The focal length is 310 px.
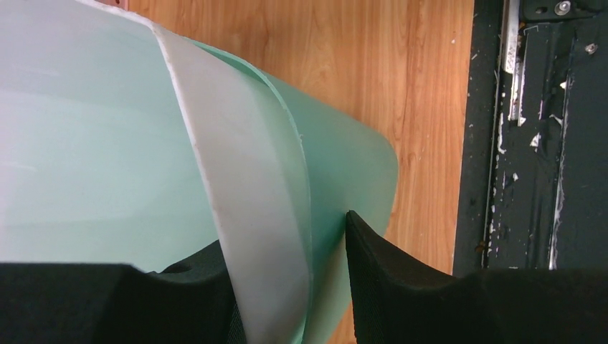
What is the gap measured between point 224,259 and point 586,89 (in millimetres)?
408

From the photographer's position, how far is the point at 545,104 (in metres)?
0.33

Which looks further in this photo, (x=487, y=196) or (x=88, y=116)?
(x=487, y=196)

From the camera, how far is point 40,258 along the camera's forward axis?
0.585 ft

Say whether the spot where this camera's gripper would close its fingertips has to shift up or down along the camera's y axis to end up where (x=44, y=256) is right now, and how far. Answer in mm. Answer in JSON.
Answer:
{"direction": "down", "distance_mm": 29}

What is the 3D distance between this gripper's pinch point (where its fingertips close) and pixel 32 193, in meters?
0.16

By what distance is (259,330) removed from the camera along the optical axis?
0.09m

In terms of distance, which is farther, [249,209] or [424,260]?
[424,260]

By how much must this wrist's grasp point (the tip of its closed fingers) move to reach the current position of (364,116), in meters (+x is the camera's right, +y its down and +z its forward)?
(0.069, -0.091, 0.233)

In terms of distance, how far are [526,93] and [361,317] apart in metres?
0.36

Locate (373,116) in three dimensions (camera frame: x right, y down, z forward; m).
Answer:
(0.079, -0.072, 0.380)

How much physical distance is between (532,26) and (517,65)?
43 millimetres

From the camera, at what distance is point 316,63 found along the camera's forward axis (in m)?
0.39

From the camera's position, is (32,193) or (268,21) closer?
(32,193)

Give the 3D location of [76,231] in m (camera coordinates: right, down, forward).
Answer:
(-0.144, 0.035, 0.189)

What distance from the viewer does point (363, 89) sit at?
38.1 cm

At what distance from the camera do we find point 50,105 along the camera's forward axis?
154mm

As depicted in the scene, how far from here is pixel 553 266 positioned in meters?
0.34

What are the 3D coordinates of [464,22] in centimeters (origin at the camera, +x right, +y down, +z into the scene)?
(17.7, -17.4, 34.8)

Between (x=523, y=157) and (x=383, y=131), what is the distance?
15.6 centimetres

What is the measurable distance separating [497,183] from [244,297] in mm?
358

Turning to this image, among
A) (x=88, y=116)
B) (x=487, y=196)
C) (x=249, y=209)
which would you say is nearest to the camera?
(x=249, y=209)

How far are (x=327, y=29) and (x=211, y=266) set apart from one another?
0.37 metres

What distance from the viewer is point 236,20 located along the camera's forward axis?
41.7 cm

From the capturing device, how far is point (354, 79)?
383 millimetres

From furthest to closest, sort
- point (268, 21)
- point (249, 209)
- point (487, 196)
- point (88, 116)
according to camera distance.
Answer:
point (268, 21)
point (487, 196)
point (88, 116)
point (249, 209)

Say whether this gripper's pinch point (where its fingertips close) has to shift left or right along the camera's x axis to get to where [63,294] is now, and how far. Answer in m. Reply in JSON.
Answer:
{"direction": "left", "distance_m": 0.025}
